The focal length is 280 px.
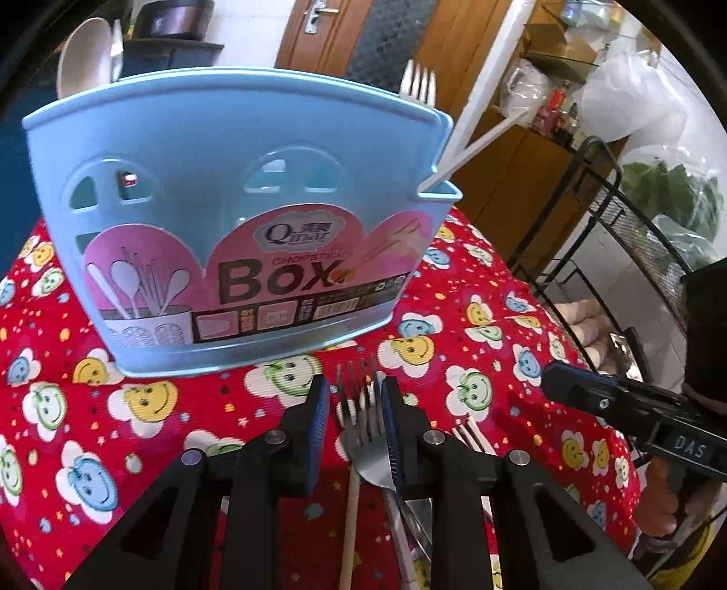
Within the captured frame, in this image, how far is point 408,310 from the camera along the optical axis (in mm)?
219

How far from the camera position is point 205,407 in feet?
0.35

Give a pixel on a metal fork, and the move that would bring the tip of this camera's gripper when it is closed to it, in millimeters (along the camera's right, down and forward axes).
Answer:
(364, 436), offset (3, 27, -2)

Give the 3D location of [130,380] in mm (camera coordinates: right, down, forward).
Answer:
(-124, 38, 113)

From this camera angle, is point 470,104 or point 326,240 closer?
point 326,240

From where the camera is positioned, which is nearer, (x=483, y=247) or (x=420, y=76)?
(x=420, y=76)

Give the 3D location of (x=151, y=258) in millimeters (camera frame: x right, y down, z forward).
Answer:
(-69, -17, 74)

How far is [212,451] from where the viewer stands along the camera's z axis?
0.10 meters

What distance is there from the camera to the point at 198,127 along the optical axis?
0.05 meters

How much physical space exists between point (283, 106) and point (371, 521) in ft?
0.52

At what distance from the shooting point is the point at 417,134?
0.08m

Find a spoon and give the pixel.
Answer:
(80,59)

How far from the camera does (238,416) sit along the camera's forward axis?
0.366 feet

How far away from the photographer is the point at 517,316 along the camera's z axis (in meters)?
0.25

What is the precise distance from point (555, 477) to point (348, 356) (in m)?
0.17

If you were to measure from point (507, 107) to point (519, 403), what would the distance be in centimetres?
118.9

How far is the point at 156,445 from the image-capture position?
8.8cm

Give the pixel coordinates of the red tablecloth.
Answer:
(477,291)

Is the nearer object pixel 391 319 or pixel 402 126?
pixel 402 126

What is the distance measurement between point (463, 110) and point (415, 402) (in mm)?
1411

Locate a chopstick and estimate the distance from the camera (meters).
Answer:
[352,518], 0.100 meters
